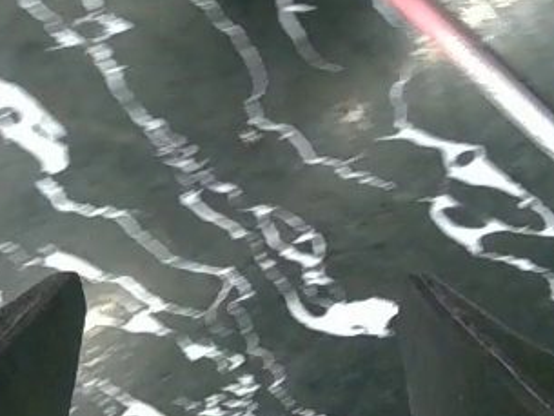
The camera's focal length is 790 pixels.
| camera range to pixel (351,133) (cm) | 22.2 |
| sensor-to-pixel (182,128) distance (cm) | 22.4 |
| farther target (pixel (13,200), pixel (542,4)) | pixel (13,200) |
| true distance pixel (22,99) to pixel (48,104) (cm) | 0.7 |
